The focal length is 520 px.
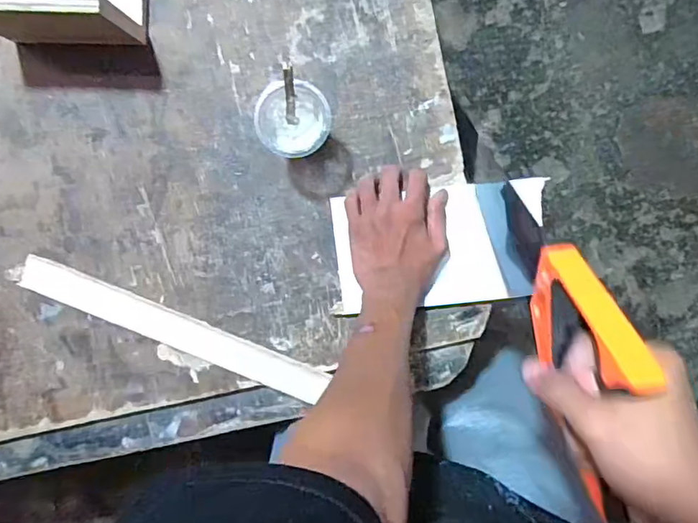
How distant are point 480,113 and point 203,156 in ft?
3.001

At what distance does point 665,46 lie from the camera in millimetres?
1278

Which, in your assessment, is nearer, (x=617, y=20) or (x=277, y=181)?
(x=277, y=181)

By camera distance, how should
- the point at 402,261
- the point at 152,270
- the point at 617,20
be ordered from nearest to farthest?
1. the point at 402,261
2. the point at 152,270
3. the point at 617,20

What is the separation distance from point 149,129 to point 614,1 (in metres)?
1.232

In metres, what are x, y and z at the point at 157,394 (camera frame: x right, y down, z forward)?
(-0.226, 0.154, 0.626)

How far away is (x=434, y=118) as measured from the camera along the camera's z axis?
576mm

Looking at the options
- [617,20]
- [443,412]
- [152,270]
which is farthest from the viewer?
[617,20]

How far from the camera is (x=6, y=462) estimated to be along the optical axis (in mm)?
642

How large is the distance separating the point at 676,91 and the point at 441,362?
1116 mm

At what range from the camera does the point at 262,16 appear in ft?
1.808

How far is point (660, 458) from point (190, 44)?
55.2cm

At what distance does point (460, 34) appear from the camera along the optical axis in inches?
49.42

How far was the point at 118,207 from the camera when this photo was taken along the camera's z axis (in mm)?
582

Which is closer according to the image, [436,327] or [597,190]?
[436,327]

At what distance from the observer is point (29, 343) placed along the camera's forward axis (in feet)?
1.967

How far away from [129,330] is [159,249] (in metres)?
0.096

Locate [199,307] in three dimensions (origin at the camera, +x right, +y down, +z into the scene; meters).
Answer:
(-0.173, 0.052, 0.605)

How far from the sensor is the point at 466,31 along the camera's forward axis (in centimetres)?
125.7

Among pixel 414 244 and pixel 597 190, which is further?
pixel 597 190

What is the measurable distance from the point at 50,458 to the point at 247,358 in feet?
0.908

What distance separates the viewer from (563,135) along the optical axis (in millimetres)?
1329

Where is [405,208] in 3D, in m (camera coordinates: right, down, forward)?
(0.057, -0.056, 0.540)
